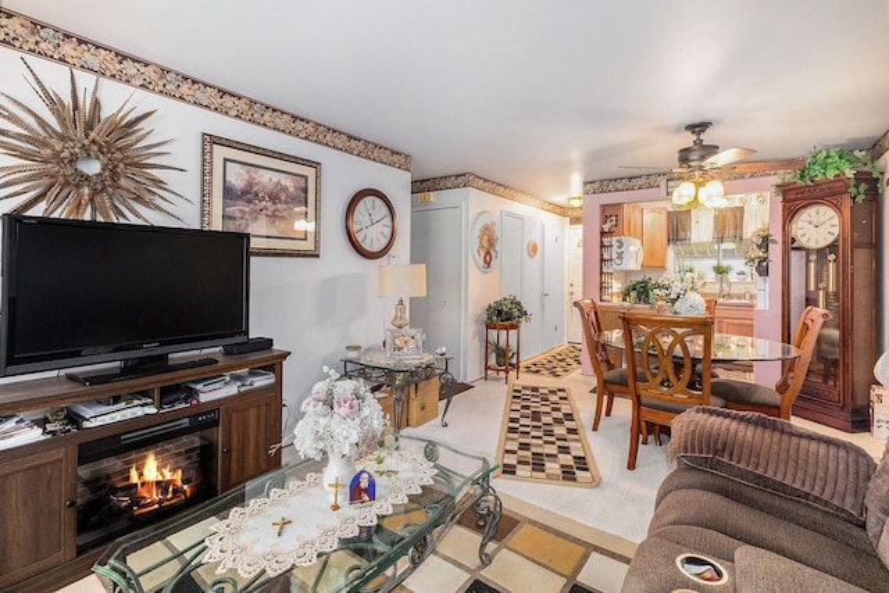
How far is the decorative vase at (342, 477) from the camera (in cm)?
156.1
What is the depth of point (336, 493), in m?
1.54
